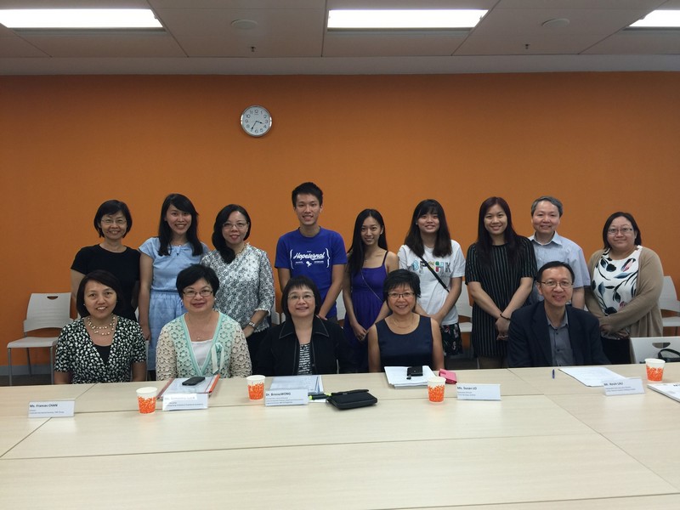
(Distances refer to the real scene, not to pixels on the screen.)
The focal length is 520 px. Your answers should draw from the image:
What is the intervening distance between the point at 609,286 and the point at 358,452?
2.29 meters

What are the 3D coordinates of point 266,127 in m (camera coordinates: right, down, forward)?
(-0.69, -1.20, 4.92)

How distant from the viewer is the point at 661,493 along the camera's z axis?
1395 mm

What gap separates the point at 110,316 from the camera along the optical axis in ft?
8.90

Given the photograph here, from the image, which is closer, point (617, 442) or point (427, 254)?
point (617, 442)

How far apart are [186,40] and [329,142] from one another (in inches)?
62.2

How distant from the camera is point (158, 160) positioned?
4.91 metres

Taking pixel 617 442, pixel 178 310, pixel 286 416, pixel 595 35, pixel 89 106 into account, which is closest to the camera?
pixel 617 442

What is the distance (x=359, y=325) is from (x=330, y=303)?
24cm

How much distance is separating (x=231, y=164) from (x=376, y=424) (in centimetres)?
357

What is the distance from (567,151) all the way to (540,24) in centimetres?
164

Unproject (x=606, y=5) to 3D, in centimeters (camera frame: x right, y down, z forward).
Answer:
(179, -167, 350)

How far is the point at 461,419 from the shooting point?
6.37 feet

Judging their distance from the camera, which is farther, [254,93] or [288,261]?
[254,93]

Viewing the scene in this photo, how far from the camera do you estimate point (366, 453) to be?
1.67 metres

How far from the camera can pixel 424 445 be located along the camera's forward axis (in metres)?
1.72

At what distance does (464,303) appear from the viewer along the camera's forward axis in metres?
4.91

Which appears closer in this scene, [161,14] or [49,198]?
[161,14]

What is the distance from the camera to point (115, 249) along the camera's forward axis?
3.35 meters

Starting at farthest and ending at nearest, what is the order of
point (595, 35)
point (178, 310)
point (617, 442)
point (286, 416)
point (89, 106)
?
1. point (89, 106)
2. point (595, 35)
3. point (178, 310)
4. point (286, 416)
5. point (617, 442)

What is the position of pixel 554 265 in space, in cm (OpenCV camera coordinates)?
(113, 6, 276)

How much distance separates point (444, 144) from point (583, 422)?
3.58 metres

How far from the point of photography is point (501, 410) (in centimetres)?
203
